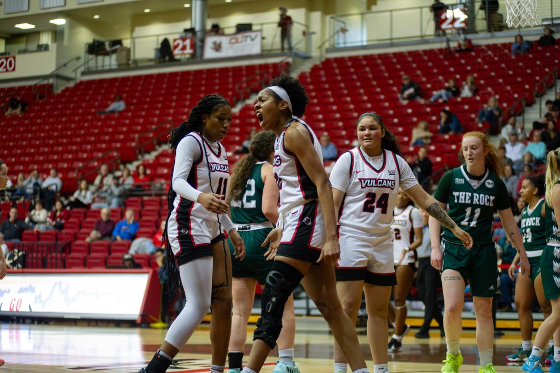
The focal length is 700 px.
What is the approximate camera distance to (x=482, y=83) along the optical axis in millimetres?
19156

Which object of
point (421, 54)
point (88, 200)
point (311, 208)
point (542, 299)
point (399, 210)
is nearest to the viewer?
point (311, 208)

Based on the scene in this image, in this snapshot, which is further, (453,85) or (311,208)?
(453,85)

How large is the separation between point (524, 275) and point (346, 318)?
215 cm

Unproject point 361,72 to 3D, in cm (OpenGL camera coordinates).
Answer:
(260, 362, -2234)

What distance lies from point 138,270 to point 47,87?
18594 mm

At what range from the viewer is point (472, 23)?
2275 centimetres

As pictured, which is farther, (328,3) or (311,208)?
(328,3)

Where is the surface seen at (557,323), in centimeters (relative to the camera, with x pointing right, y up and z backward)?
(237, -117, -600)

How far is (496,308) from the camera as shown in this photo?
1134 centimetres

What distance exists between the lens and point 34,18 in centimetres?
2986

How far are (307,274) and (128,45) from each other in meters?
28.3

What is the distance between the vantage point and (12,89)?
97.5 feet

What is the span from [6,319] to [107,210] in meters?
3.84

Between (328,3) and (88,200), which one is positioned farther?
(328,3)

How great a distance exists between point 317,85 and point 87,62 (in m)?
11.6

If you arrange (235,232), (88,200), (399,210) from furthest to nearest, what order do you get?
(88,200) → (399,210) → (235,232)

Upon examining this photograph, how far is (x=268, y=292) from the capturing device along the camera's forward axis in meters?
4.27

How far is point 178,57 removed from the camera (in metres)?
28.4

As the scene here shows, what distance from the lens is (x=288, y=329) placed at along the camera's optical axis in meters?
5.53

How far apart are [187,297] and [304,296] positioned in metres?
8.65

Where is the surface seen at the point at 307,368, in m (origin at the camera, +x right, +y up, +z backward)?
(0.24, -1.62, -6.28)

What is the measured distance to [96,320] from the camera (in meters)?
12.2
